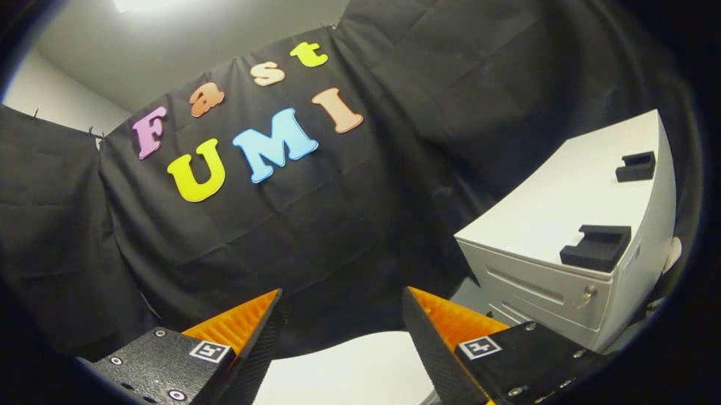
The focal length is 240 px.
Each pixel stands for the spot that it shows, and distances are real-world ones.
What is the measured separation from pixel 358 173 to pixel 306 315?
2.513ft

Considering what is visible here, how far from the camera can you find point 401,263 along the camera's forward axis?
105.7 cm

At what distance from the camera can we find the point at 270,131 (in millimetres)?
1074

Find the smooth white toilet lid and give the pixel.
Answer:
[341,388]

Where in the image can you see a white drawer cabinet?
(571, 270)

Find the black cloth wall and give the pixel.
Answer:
(281,239)

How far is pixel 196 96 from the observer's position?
105.0 centimetres

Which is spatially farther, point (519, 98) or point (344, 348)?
point (519, 98)

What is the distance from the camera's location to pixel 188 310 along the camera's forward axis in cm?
82.5

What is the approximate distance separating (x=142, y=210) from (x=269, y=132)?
32.61 inches

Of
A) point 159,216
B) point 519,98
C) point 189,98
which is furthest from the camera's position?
point 189,98

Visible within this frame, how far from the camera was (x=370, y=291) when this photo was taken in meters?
1.00

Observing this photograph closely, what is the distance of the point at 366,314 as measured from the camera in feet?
3.21

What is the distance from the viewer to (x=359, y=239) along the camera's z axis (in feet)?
3.40

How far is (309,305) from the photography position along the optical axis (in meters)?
0.94

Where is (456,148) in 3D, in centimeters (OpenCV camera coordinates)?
(41.7, -26.1, 97.4)

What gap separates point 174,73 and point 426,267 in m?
2.09

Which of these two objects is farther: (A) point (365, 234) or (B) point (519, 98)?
(A) point (365, 234)

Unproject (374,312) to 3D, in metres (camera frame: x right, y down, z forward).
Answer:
(0.068, 0.567, 0.987)

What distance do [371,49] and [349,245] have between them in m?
1.16
